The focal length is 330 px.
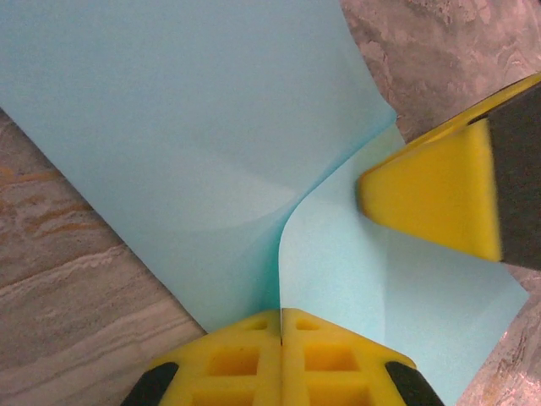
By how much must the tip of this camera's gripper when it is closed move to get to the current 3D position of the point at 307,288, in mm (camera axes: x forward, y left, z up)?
(8, -9, 9)

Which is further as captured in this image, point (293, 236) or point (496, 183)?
point (293, 236)

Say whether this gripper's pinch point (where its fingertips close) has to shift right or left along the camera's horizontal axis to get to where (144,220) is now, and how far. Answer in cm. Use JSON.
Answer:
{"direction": "left", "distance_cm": 3.1}

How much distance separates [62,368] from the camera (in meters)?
0.07

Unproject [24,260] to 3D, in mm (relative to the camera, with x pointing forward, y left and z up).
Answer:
(65, 49, -11)

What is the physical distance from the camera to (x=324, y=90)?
107 mm

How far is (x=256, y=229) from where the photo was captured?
92 millimetres

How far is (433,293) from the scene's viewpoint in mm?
137

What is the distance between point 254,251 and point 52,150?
5.3 cm

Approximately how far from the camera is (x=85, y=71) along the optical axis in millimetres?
71

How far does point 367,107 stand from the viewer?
4.64 inches

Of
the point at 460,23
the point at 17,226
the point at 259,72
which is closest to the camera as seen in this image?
the point at 17,226

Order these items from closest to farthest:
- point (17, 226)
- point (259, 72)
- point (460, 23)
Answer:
point (17, 226), point (259, 72), point (460, 23)

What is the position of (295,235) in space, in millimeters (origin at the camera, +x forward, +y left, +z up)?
(99, -6, -10)

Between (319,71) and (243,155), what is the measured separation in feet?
0.13

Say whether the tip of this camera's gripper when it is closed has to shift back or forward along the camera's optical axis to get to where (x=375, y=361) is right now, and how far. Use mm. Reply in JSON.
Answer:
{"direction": "back", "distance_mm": 30}

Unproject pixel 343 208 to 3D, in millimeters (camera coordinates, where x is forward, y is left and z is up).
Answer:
(109, -23, -2)

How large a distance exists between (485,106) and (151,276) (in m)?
0.11

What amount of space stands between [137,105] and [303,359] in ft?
0.22

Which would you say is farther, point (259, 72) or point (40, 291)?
point (259, 72)

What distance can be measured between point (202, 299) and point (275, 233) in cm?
2.7

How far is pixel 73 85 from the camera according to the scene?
0.229 ft

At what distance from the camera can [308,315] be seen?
0.08 metres

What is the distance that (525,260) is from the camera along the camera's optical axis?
0.256ft

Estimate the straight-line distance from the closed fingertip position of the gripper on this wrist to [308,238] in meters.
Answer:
0.03

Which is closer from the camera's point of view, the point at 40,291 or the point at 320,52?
the point at 40,291

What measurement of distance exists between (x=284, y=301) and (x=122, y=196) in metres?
0.05
